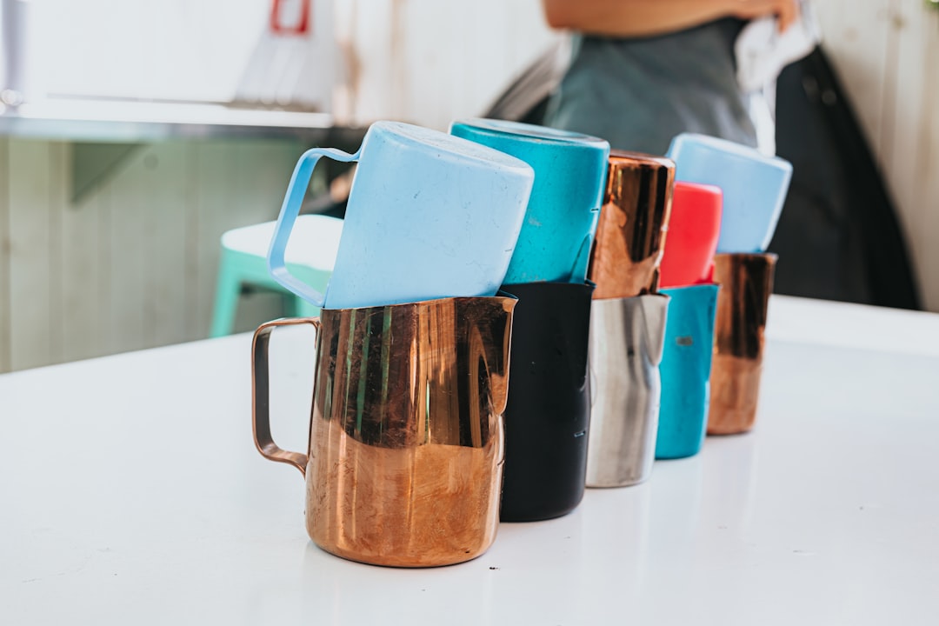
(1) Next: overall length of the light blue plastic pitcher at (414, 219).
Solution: 11.2 centimetres
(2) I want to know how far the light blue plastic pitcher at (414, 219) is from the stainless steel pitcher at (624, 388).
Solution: 19.1 centimetres
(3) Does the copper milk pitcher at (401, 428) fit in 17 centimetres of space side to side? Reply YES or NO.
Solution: YES
